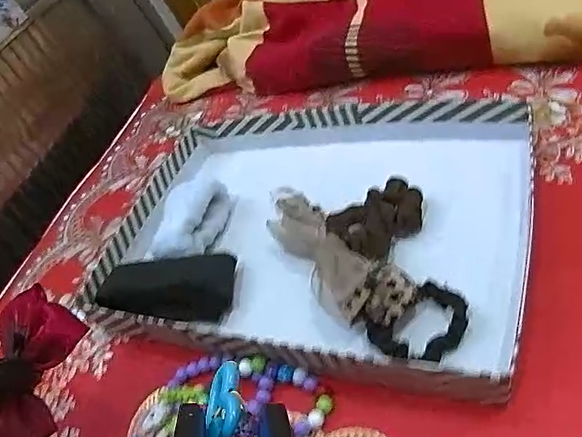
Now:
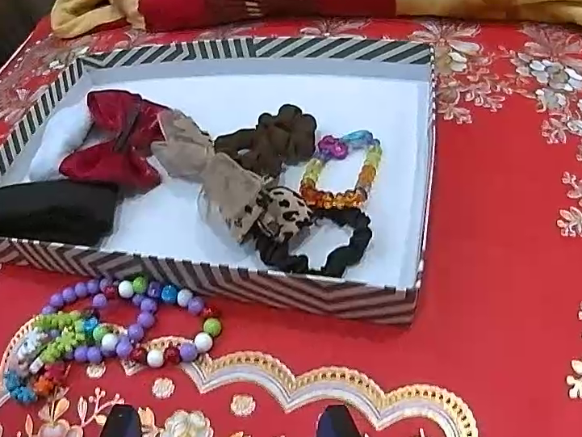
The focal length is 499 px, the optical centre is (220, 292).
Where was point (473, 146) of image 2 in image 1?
[573, 208]
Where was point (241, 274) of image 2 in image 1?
[350, 360]
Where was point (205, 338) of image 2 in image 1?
[318, 415]
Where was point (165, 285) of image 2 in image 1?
[282, 364]
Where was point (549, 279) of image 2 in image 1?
out of view
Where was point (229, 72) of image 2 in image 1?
[337, 140]
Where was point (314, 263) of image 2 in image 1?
[416, 349]
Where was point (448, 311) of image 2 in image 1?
[545, 388]
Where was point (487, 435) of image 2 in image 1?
out of view
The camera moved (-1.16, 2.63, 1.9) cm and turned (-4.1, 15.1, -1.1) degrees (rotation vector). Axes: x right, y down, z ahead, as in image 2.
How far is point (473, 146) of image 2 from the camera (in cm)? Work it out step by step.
In image 1: (573, 208)
Lens distortion: too large to triangulate
Estimated depth ≈ 30.1 cm
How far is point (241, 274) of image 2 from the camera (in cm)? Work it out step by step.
In image 1: (350, 360)
Lens distortion: small
With the camera's turn undone = (350, 360) rotated by (4.1, -15.1, 1.1) degrees = (214, 323)
Shift in y = 323 - 274 = 49 px
Pixels from centre = 323 - 292 = 31 px
Depth = (focal length * move down - pixels from centre * move ahead) / shift = (499 * 2.63 - 31 * 1.9) / 49 = (1312.37 - 58.9) / 49 = 1253.47 / 49 = 25.6 cm
